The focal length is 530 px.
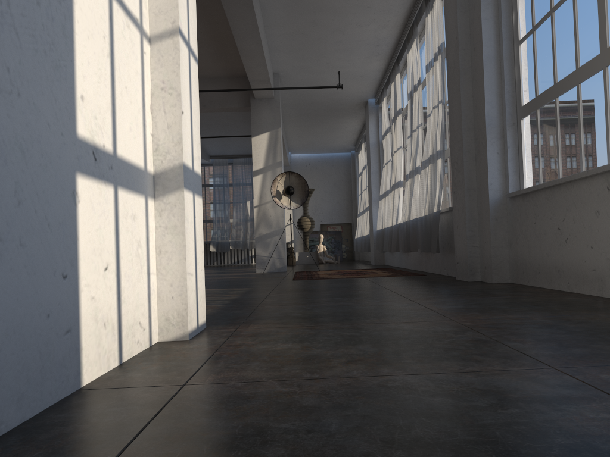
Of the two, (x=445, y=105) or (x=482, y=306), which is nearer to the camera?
(x=482, y=306)

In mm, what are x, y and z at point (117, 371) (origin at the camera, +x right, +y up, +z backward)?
(-701, -440, -1763)

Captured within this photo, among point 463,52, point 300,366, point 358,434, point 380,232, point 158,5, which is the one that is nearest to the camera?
point 358,434

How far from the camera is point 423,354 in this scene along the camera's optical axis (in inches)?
73.3

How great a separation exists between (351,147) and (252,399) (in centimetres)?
1756

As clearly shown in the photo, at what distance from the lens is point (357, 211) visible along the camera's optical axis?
18912 millimetres

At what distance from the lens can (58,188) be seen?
4.79 ft

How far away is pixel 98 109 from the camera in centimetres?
177

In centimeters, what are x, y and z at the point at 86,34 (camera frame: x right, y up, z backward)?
(-77, 66, -169)

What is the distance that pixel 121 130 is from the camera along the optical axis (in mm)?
1979

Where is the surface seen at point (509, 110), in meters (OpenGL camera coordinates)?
(1.77, 1.26, -5.13)

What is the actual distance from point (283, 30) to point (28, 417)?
8202 millimetres

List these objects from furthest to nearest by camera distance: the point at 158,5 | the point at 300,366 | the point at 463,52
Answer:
the point at 463,52
the point at 158,5
the point at 300,366

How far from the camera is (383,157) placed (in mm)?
12058

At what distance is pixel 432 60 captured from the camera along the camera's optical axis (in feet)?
23.8

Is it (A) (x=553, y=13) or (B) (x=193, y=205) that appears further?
(A) (x=553, y=13)

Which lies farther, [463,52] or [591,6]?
[463,52]

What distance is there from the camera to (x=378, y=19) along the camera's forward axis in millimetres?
8240

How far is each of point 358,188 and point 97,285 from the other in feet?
53.5

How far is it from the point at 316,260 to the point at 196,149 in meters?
13.3

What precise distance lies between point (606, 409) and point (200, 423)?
2.98ft

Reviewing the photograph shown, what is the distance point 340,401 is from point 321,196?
18.3 m

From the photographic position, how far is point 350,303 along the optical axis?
3753mm
